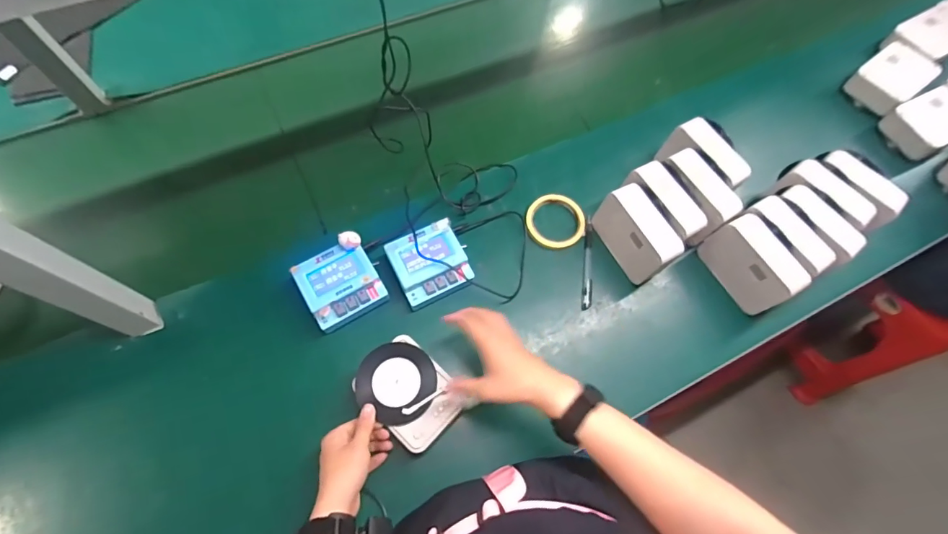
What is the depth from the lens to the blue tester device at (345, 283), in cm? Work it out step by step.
Opposite edges: (305, 302), (374, 266)
Physical span across the view ≈ 11.0 cm
Apparent span = √((374 - 305)² + (302 - 266)²) = 78 px
Focal length ≈ 440 px
Distance = focal length · physical span / apparent span = 440 · 11.0 / 78 = 62.1 cm
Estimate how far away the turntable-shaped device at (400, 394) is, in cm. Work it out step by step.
Opposite edges: (368, 353), (446, 428)
Physical span across the view ≈ 13.7 cm
Apparent span = √((446 - 368)² + (428 - 353)²) = 108 px
Distance = focal length · physical span / apparent span = 440 · 13.7 / 108 = 55.8 cm
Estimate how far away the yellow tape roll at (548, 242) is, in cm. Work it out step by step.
Opposite edges: (524, 221), (585, 221)
Physical span across the view ≈ 9.8 cm
Apparent span = 585 - 524 = 61 px
Distance = focal length · physical span / apparent span = 440 · 9.8 / 61 = 70.7 cm
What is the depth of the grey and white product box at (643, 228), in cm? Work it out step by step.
Opposite edges: (606, 196), (662, 268)
Physical span across the view ≈ 13.8 cm
Apparent span = √((662 - 606)² + (268 - 196)²) = 91 px
Distance = focal length · physical span / apparent span = 440 · 13.8 / 91 = 66.7 cm
